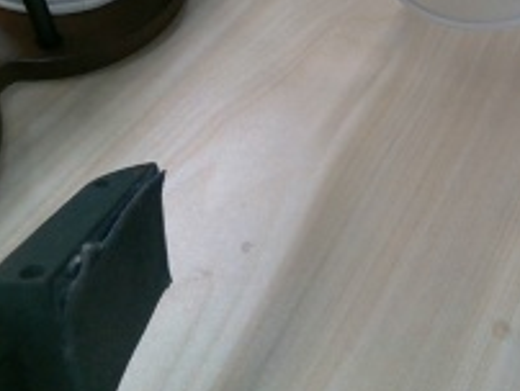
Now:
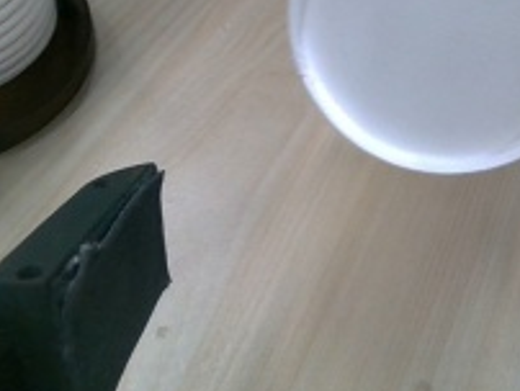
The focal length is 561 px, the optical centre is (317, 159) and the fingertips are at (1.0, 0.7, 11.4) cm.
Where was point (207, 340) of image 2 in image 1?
[289, 260]
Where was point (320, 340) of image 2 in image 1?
[400, 271]
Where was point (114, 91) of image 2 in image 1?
[208, 22]
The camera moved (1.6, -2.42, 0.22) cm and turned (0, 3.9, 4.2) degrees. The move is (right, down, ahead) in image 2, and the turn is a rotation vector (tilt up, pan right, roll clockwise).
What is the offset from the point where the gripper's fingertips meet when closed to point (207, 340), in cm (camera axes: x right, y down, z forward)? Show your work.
Same point in image 1: (289, 260)
Lens distortion: small
Without the rotation = (289, 260) rotated by (0, -3.9, -4.2) degrees = (258, 264)
Disparity in y = 264 - 340 = -76 px
Pixels from centre = 264 - 159 = 105 px
Depth = (focal length * move down - pixels from centre * move ahead) / disparity = (561 * (-2.42) - 105 * 0.22) / (-76) = (-1357.62 - 23.1) / (-76) = -1380.72 / (-76) = 18.2 cm
Right of the camera = (x - centre x) * depth / focal length = (207 - 317) * 18.2 / 561 = -3.6 cm
Down from the camera = (y - centre y) * depth / focal length = (340 - 159) * 18.2 / 561 = 5.9 cm
From the fingertips = (right, down, depth) - fingertips = (-3.6, 5.9, 18.2) - (1.0, 0.7, 11.4) = (-4.6, 5.2, 6.8) cm
Between the fingers? no
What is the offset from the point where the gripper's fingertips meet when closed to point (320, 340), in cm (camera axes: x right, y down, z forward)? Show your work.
Same point in image 1: (400, 271)
Lens distortion: small
Without the rotation = (400, 271) rotated by (0, -3.9, -4.2) degrees = (369, 265)
Disparity in y = 265 - 340 = -75 px
Pixels from centre = 265 - 159 = 106 px
Depth = (focal length * move down - pixels from centre * move ahead) / disparity = (561 * (-2.42) - 106 * 0.22) / (-75) = (-1357.62 - 23.32) / (-75) = -1380.94 / (-75) = 18.4 cm
Right of the camera = (x - centre x) * depth / focal length = (320 - 317) * 18.4 / 561 = 0.1 cm
Down from the camera = (y - centre y) * depth / focal length = (340 - 159) * 18.4 / 561 = 5.9 cm
From the fingertips = (right, down, depth) - fingertips = (0.1, 5.9, 18.4) - (1.0, 0.7, 11.4) = (-0.9, 5.2, 7.0) cm
Between the fingers? no
